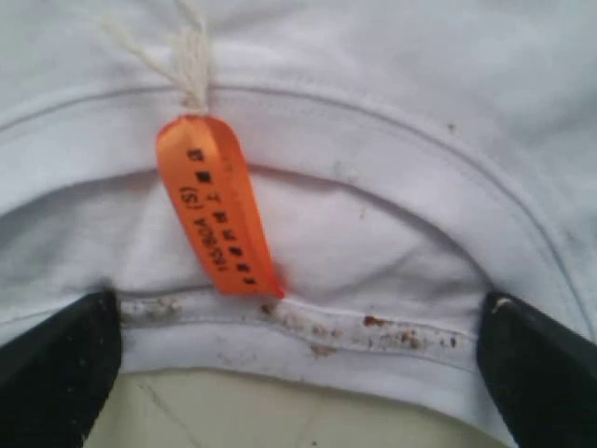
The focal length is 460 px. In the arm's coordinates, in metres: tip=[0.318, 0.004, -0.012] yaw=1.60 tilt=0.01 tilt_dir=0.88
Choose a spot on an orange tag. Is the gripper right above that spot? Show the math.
Orange tag: pixel (201, 163)
Going straight down, the gripper lands at: (302, 319)
Offset right in the image ≈ -0.021 m
Offset up in the image ≈ 0.047 m
Image right, in the arm's axes = (cos(yaw), sin(yaw)) = (cos(1.60), sin(1.60)) = (-0.029, 1.000)
Image up, in the arm's axes = (-sin(yaw), cos(yaw)) = (-1.000, -0.029)
Move = offset right * image right + offset up * image up = -0.021 * (-0.029, 1.000) + 0.047 * (-1.000, -0.029) = (-0.046, -0.022) m
Target = tip + move = (0.318, 0.004) + (-0.046, -0.022) = (0.272, -0.018) m
Distance to move = sqrt((-0.046)^2 + (-0.022)^2) = 0.051 m
Lined up (within 0.02 m)? 0.051 >= 0.02, so no
